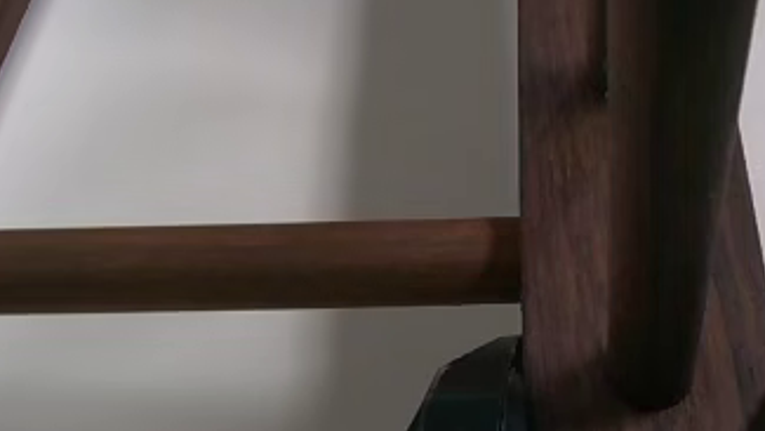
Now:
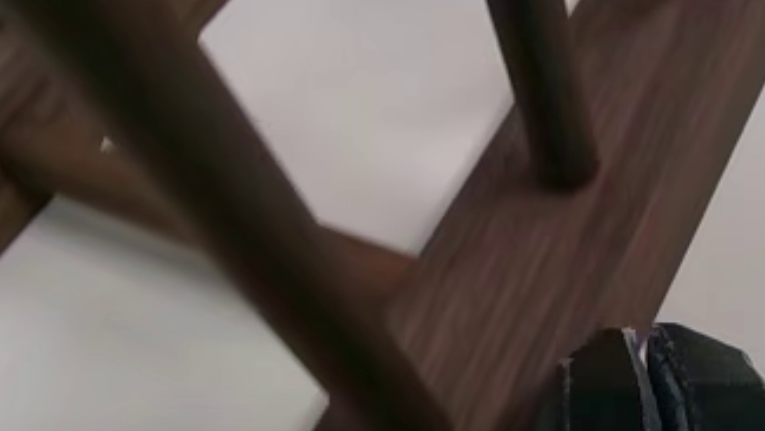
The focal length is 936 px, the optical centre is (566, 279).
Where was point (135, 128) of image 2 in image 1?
on the gripper
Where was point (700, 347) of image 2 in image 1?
on the gripper
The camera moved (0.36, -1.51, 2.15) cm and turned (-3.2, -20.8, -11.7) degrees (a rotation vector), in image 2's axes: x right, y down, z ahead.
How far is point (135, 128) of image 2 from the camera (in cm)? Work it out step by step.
In image 1: it moves with the camera, so can't triangulate
Depth by eye ~ 6.6 cm
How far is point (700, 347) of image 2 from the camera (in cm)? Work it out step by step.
In image 1: it moves with the camera, so can't triangulate
Depth by eye ~ 8.7 cm
